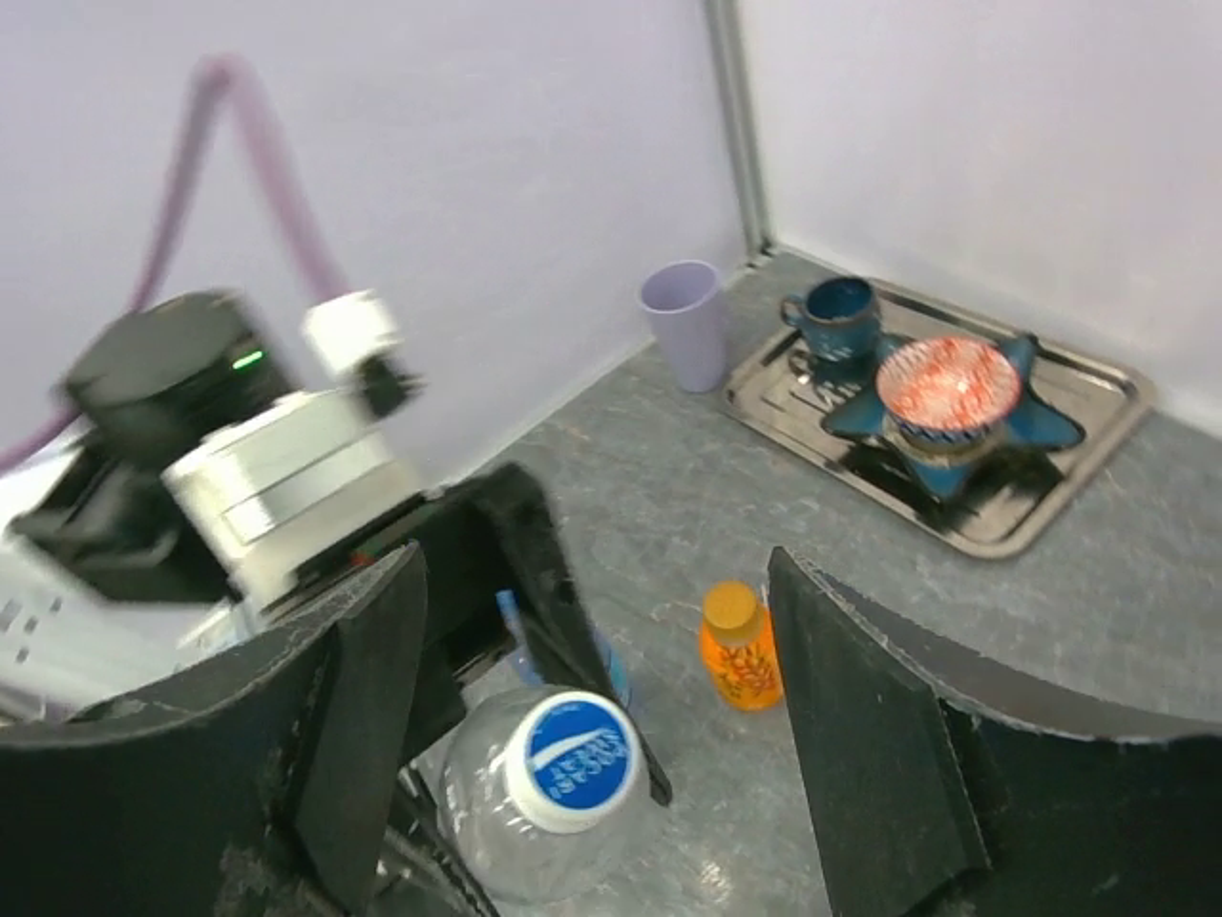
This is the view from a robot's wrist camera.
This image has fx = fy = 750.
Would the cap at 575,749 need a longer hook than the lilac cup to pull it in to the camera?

No

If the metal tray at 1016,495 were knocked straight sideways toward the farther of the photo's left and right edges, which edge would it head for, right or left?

Left

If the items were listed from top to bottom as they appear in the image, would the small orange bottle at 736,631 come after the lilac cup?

Yes

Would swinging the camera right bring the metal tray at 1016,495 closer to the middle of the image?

Yes

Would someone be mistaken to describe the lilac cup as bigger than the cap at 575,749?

No

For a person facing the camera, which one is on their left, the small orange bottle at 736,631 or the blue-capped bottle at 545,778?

The small orange bottle

